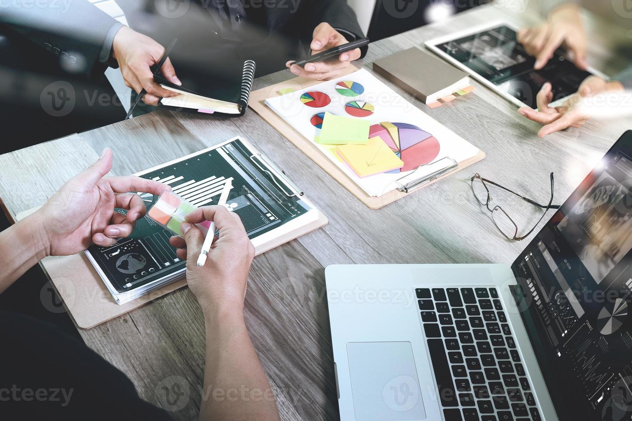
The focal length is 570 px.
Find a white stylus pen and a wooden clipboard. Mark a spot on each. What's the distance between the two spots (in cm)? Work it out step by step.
White stylus pen: pixel (212, 225), depth ~ 62.2 cm
Wooden clipboard: pixel (94, 290), depth ~ 62.3 cm
Difference across the image ~ 14.8 cm
Depth difference = 62.3 - 62.2 = 0.1 cm
Straight-line distance = sqrt(difference across the image**2 + depth difference**2) = sqrt(14.8**2 + 0.1**2) = 14.8 cm
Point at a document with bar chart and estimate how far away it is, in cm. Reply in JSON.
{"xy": [201, 189], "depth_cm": 72.6}
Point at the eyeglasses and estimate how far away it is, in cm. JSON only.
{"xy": [500, 212], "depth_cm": 74.8}
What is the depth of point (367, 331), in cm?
60.6
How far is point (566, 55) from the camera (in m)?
1.019
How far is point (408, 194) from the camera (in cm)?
77.4
